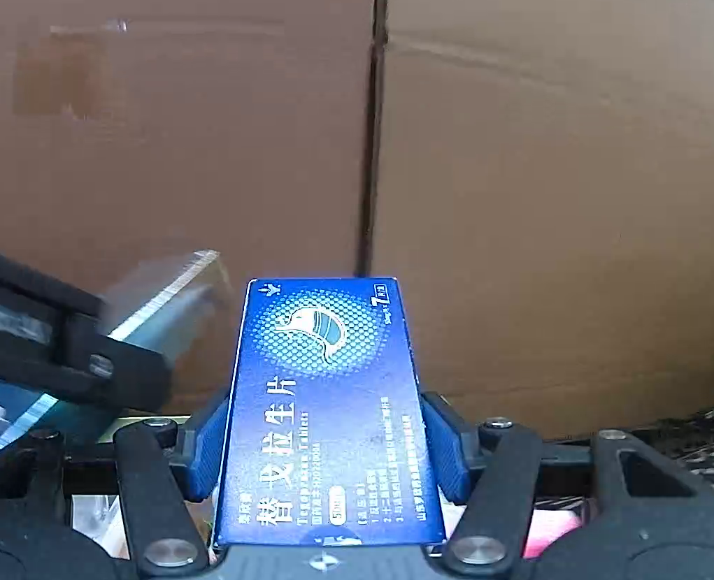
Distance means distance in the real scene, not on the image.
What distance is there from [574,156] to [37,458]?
0.316m

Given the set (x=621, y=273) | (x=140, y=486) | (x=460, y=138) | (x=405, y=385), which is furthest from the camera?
(x=621, y=273)

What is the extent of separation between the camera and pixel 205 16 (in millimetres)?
233

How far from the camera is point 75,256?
248mm

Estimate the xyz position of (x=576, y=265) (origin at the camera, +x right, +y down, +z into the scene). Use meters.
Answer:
(0.143, -0.015, 0.318)

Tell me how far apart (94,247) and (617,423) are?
1.263 feet

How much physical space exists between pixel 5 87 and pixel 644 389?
478mm

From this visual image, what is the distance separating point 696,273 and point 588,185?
0.139 metres

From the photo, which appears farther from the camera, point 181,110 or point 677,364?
point 677,364

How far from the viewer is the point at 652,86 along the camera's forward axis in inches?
11.84

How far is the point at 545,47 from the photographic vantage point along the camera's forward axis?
0.278 meters

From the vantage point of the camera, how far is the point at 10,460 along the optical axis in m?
0.072

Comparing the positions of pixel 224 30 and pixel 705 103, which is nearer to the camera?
pixel 224 30

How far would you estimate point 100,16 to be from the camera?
218 mm

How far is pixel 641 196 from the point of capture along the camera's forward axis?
318mm

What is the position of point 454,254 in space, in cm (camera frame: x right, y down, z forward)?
(5.6, -2.1, 29.6)

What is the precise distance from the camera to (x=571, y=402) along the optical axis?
0.347 meters

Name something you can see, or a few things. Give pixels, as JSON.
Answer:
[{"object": "blue box", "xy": [326, 417]}]
